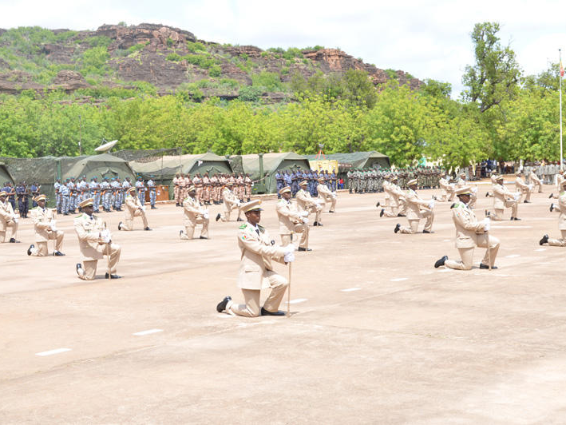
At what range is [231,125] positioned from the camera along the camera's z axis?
75695 millimetres

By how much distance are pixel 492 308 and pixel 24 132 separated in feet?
190

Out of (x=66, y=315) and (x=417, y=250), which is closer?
(x=66, y=315)

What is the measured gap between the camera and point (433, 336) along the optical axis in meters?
9.75

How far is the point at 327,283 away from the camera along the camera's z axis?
14882mm

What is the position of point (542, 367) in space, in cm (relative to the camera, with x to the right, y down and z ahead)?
(268, 159, 807)

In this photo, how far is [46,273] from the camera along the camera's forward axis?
688 inches

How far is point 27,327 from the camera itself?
11248 millimetres

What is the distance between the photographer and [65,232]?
30310 millimetres

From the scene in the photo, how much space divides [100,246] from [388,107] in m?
56.8

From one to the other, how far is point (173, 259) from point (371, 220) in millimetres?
12656

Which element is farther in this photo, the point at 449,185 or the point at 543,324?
the point at 449,185

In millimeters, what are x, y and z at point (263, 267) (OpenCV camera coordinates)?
(-281, 803, 11508)

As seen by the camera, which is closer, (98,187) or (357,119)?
(98,187)

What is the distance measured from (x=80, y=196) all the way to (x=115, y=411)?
37471 millimetres

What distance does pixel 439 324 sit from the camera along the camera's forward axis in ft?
34.5

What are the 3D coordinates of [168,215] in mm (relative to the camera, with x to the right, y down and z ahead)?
(-5713, 139, 38946)

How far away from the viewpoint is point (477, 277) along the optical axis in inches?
585

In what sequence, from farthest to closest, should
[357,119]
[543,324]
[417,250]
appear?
[357,119] > [417,250] > [543,324]

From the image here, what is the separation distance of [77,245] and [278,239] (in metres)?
6.15

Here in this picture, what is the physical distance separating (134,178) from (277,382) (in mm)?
43090

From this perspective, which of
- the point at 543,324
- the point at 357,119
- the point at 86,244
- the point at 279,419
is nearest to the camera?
the point at 279,419

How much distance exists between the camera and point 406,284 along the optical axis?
14.3m
